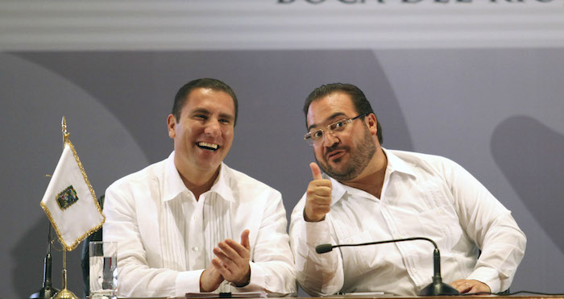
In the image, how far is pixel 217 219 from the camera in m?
6.61

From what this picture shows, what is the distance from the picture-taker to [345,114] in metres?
6.79

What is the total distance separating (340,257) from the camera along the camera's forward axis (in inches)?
244

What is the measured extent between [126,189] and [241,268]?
1.21m

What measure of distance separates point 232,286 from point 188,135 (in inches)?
36.2

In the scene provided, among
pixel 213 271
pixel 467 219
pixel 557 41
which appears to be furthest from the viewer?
pixel 557 41

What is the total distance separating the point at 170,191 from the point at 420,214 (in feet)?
4.42

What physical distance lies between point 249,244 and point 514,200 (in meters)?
2.54

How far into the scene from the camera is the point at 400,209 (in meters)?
6.68

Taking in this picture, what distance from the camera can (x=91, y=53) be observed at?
7.75 meters

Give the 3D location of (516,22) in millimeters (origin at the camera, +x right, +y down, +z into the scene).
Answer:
(1502, -812, 7937)

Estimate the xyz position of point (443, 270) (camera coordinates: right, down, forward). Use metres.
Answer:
(0.84, 0.63, 6.41)

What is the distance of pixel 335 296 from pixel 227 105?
216cm

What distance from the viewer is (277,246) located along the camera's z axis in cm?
624

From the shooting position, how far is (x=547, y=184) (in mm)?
7727

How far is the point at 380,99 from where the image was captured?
306 inches

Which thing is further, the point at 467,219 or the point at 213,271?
the point at 467,219

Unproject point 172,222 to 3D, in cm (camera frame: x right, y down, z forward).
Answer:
(-57, 38, 643)

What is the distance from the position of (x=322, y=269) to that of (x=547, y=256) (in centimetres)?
236

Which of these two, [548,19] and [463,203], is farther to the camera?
[548,19]

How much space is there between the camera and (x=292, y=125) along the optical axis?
7789mm

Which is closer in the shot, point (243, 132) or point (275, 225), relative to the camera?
point (275, 225)

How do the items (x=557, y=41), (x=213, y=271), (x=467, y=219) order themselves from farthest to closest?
1. (x=557, y=41)
2. (x=467, y=219)
3. (x=213, y=271)
